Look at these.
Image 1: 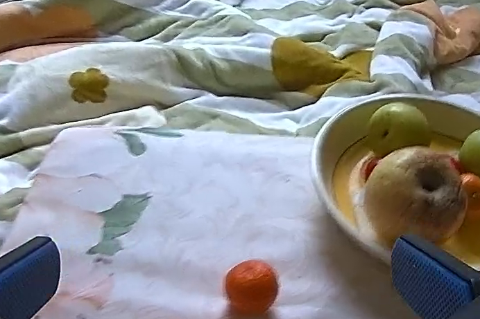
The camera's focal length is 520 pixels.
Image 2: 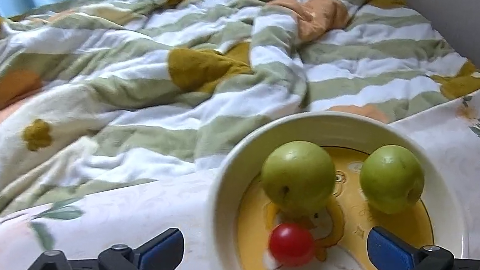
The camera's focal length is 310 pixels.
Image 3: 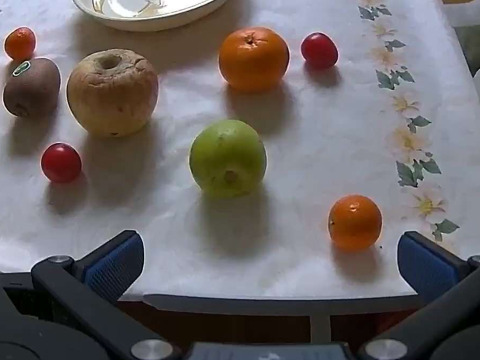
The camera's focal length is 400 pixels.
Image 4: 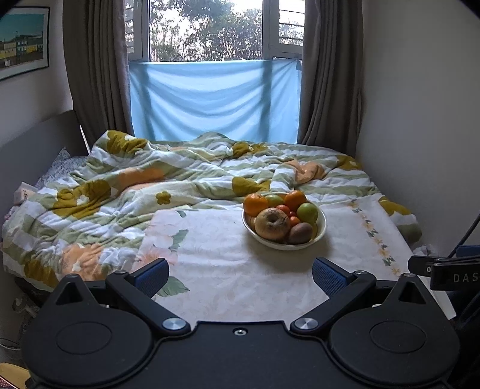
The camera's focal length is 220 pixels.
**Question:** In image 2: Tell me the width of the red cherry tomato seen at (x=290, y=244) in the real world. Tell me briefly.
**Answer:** 3.3 cm

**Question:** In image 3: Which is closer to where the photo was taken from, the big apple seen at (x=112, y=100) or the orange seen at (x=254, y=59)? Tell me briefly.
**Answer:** the big apple

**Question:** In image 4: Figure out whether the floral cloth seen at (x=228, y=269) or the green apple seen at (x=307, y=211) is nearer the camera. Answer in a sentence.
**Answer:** The floral cloth is closer.

